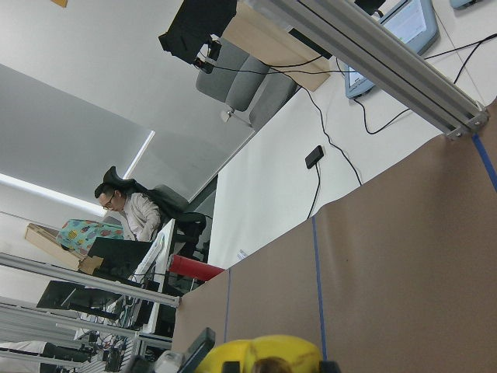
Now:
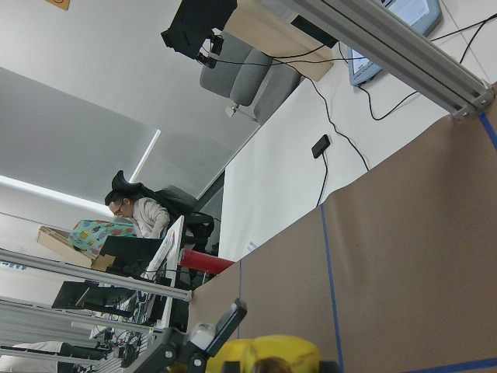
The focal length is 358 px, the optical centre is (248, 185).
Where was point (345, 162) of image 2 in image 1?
[338, 174]
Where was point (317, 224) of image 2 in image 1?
[308, 236]
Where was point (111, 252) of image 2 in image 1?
[99, 253]
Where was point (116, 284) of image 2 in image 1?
[103, 287]
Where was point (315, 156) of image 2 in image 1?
[308, 167]
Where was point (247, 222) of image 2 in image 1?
[238, 229]
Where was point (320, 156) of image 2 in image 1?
[313, 167]
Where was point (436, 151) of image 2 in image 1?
[428, 170]
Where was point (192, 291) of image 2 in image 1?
[179, 297]
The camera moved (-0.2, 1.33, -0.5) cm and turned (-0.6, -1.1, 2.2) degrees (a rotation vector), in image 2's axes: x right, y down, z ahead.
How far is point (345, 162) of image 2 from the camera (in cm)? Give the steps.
In image 1: (338, 174)
Lens distortion: small
Corrected for the turn = (338, 174) rotated by (0.6, 1.1, -2.2) degrees = (345, 167)
Parallax in y = 167 − 162 = 5 px, too small to triangulate
Depth ≈ 103.7 cm
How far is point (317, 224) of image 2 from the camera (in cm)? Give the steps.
In image 1: (308, 236)
Lens distortion: small
Corrected for the turn = (308, 236) rotated by (0.6, 1.1, -2.2) degrees = (317, 230)
Parallax in y = 230 − 224 = 6 px, too small to triangulate
Depth ≈ 88.0 cm
